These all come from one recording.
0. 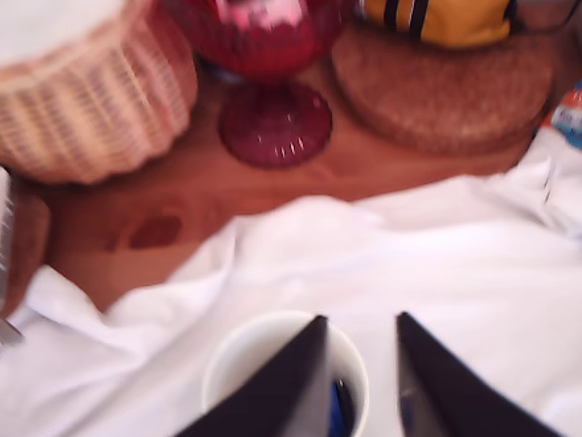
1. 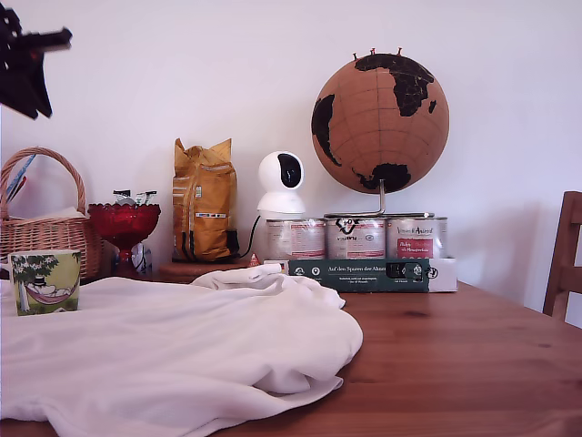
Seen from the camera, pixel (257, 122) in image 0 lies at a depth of 0.592 m.
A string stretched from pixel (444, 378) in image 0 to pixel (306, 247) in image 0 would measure 0.420 m.
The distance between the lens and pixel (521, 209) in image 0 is 0.534 m.
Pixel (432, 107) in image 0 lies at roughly 0.585 m from the camera.
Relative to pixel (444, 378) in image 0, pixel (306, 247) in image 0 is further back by 0.420 m.
